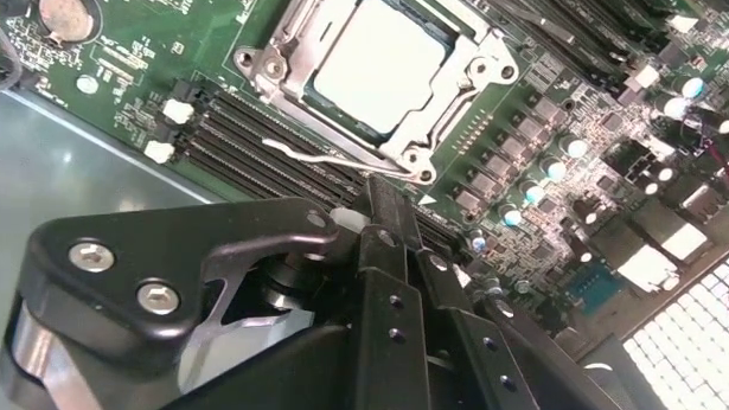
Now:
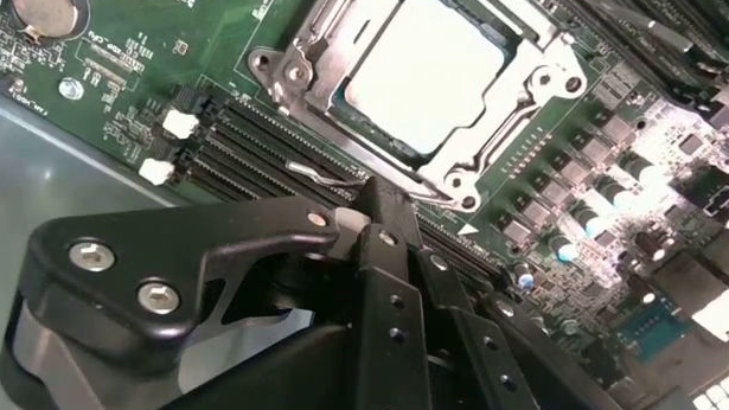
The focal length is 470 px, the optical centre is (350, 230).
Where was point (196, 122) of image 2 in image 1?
[191, 110]
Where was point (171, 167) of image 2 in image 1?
[171, 148]
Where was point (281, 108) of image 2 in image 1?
[262, 97]
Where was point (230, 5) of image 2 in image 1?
[217, 12]
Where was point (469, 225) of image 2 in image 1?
[428, 196]
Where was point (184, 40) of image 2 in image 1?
[180, 42]
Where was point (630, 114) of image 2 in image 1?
[558, 96]
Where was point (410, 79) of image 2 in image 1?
[368, 71]
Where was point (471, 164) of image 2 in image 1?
[425, 142]
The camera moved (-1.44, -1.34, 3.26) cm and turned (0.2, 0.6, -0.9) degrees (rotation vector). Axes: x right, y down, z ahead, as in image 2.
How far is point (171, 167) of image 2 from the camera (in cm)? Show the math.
Match in image 1: (171, 148)
Lens distortion: small
Without the rotation = (171, 148) rotated by (-0.2, -0.6, 0.9) degrees = (167, 147)
Parallax in y = 147 - 167 = -20 px
Pixels from centre = 147 - 230 = -83 px
Depth = (focal length · move down - pixels from centre · move ahead) / parallax = (470 · (-1.34) - (-83) · 3.26) / (-20) = (-629.8 - (-270.58)) / (-20) = -359.22 / (-20) = 18.0 cm
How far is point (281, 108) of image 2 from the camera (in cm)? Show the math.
Match in image 1: (262, 97)
Lens distortion: small
Without the rotation = (262, 97) rotated by (-0.2, -0.6, 0.9) degrees = (259, 97)
Parallax in x = 259 - 281 = -22 px
Pixels from centre = 259 - 350 = -91 px
Depth = (focal length · move right - pixels from centre · move ahead) / parallax = (470 · (-1.44) - (-91) · 3.26) / (-22) = (-676.8 - (-296.66)) / (-22) = -380.14 / (-22) = 17.3 cm
